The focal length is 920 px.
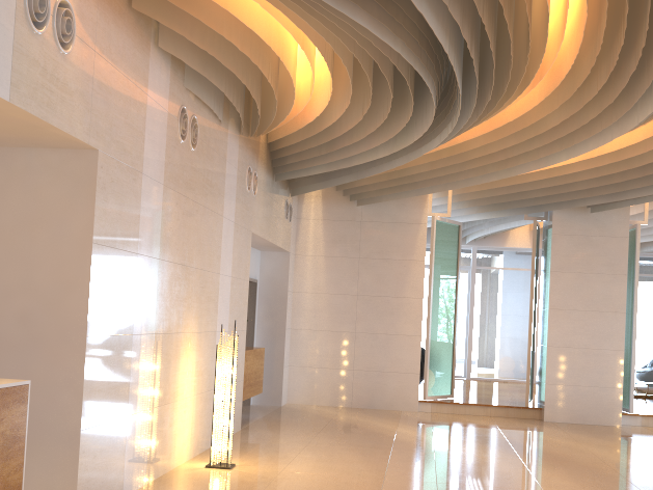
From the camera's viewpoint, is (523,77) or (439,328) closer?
(523,77)

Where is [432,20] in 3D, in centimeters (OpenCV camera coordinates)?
(71, -151, 627)

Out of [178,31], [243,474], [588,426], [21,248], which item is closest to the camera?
[21,248]

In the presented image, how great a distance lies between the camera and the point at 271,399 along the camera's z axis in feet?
50.6

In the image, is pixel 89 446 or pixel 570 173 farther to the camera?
pixel 570 173

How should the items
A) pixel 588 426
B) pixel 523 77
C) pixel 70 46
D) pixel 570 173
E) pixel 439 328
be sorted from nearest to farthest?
pixel 70 46 → pixel 523 77 → pixel 570 173 → pixel 588 426 → pixel 439 328

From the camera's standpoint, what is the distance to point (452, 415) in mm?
15383

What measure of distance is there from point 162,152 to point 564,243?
9.25 meters

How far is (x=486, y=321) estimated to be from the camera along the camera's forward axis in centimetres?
2303

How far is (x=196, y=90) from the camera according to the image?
29.2 ft

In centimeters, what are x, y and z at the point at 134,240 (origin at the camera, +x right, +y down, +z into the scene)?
(-152, -4, 729)

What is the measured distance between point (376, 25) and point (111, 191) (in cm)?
224

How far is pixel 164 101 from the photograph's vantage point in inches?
314

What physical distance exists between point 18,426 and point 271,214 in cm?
851

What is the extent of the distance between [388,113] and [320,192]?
572cm

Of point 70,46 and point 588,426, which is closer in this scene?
point 70,46

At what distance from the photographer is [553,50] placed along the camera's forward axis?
866cm

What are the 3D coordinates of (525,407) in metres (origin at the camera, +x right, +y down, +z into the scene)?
(3.38, 2.76, 15.56)

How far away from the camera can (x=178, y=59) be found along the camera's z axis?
328 inches

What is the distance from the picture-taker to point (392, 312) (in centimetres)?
1592

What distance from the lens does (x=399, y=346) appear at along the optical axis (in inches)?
624

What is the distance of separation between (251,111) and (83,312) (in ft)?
19.4

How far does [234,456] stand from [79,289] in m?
3.93
